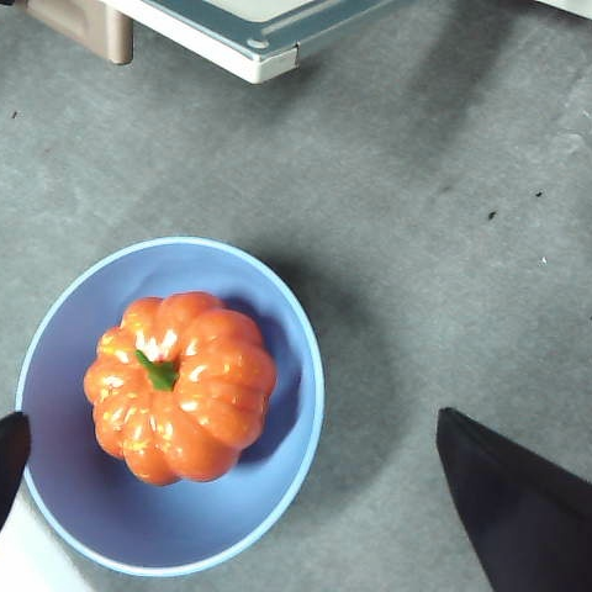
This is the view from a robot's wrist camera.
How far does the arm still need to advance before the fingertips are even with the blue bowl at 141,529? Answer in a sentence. The forward distance from the fingertips along the gripper's axis to the blue bowl at 141,529 is 0.080 m.
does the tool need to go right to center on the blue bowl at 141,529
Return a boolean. False
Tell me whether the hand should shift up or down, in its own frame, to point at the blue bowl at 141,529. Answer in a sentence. In the gripper's own frame, pointing straight at the blue bowl at 141,529 requires the gripper to move down.
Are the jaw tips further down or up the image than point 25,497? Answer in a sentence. The jaw tips are further up in the image.
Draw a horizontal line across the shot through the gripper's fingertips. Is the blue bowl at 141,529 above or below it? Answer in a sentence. In the shot, the blue bowl at 141,529 is below the gripper's fingertips.
